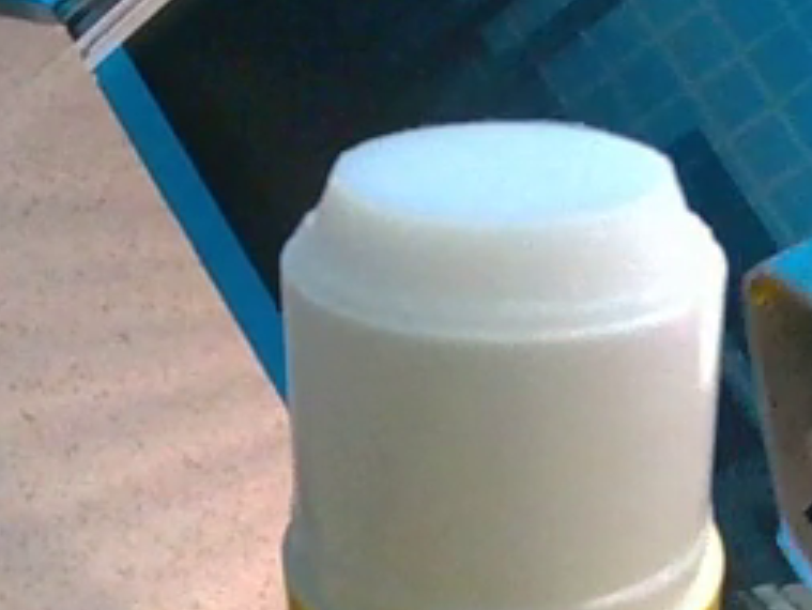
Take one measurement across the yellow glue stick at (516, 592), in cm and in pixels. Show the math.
True size: about 2.3 cm
Opposite edges: (290, 592), (717, 592)
Size in pixels = 717 - 290 = 427 px
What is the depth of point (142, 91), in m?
0.89
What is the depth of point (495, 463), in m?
0.06
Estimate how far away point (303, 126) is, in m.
0.85
